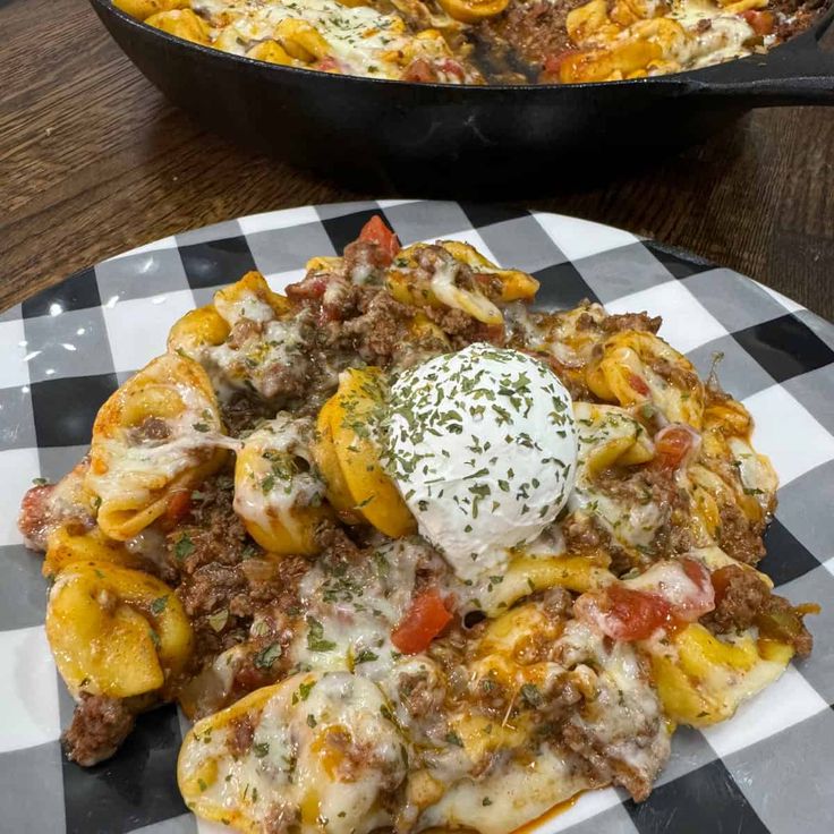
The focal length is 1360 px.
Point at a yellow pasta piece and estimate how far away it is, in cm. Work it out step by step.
Position in the image: (158, 460)
Edges: (108, 535), (192, 360)
Apparent size = sqrt((192 - 108)^2 + (535 - 360)^2) = 194 px
Actual size ≈ 4.3 cm
Distance = focal length * actual size / apparent size = 1360 * 4.3 / 194 = 30.1 cm
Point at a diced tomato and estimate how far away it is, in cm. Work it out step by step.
Position in the image: (635, 613)
Edges: (607, 609), (670, 617)
Apparent size = sqrt((670 - 607)^2 + (617 - 609)^2) = 64 px
Actual size ≈ 1.3 cm
Distance = focal length * actual size / apparent size = 1360 * 1.3 / 64 = 27.6 cm
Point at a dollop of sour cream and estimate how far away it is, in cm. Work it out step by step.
Position in the image: (481, 452)
Edges: (478, 343), (483, 575)
Apparent size = sqrt((483 - 478)^2 + (575 - 343)^2) = 232 px
Actual size ≈ 4.9 cm
Distance = focal length * actual size / apparent size = 1360 * 4.9 / 232 = 28.7 cm
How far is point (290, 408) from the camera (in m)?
0.328
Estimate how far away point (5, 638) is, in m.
0.294
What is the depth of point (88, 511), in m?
0.309
